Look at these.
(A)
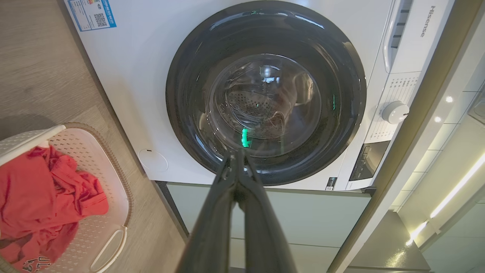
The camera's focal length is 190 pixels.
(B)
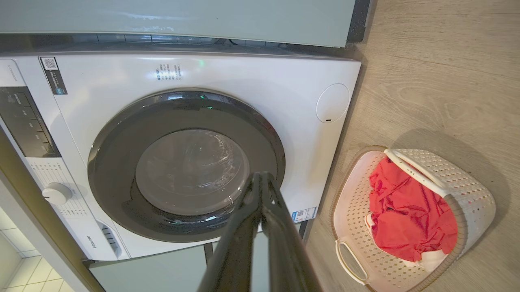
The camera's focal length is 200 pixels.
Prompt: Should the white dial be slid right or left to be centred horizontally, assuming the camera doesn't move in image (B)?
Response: right

